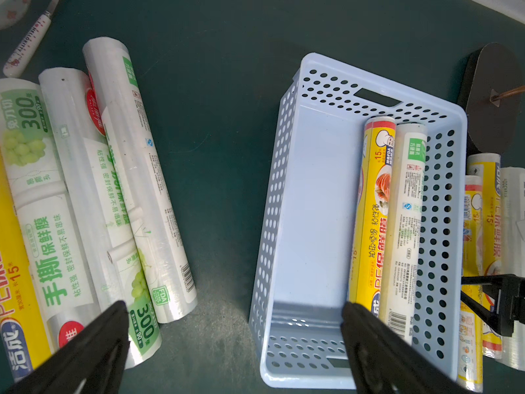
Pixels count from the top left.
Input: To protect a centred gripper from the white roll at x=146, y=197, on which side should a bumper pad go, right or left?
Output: Left
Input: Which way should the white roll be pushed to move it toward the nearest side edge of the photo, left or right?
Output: Left
